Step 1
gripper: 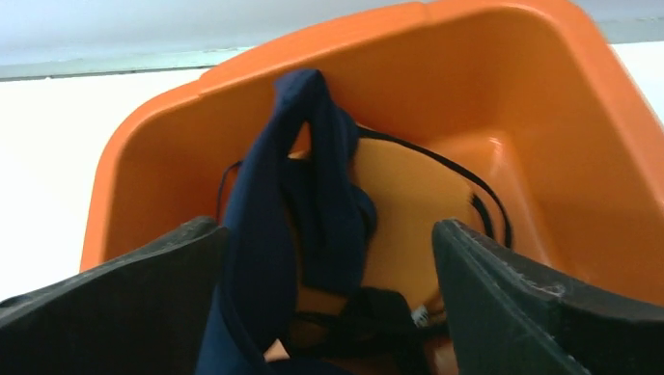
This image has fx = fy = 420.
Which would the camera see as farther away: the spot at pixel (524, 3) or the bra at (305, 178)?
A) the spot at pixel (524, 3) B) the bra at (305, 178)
B)
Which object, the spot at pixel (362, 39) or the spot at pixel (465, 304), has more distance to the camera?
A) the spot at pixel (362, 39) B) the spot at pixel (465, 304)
A)
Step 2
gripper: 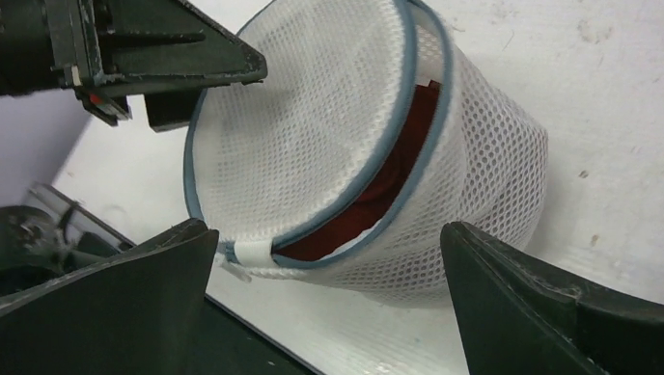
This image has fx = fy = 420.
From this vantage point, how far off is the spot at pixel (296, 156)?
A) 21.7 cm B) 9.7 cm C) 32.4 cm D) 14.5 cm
A)
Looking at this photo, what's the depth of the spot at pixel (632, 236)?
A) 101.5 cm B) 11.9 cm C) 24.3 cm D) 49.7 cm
C)
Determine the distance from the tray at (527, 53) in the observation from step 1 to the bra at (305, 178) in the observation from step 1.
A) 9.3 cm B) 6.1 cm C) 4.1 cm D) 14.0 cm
D)
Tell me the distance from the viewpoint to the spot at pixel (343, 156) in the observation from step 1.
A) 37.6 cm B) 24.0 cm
B)
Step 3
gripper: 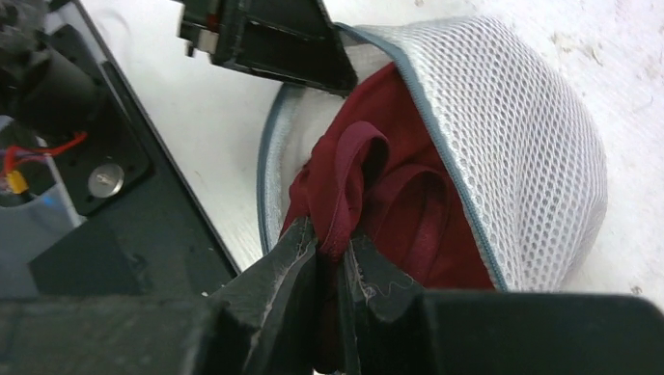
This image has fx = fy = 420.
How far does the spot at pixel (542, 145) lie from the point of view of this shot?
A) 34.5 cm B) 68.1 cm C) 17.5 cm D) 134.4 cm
C)
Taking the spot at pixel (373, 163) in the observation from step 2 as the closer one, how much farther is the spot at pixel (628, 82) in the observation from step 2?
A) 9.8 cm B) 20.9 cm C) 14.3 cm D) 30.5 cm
A)
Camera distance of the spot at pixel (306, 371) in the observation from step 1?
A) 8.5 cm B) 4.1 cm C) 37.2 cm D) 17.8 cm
D)
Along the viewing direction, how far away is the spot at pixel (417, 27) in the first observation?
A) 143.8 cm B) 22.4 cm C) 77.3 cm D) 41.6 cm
B)
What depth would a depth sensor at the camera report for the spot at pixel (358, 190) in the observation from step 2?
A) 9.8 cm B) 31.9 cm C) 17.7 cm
C)
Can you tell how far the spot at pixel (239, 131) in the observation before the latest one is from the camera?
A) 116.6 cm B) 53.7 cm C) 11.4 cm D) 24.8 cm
D)
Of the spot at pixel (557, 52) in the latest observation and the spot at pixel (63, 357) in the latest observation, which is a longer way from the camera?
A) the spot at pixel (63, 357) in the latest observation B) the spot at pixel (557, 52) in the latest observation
B)
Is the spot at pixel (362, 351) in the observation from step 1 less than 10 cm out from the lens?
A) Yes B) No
B)
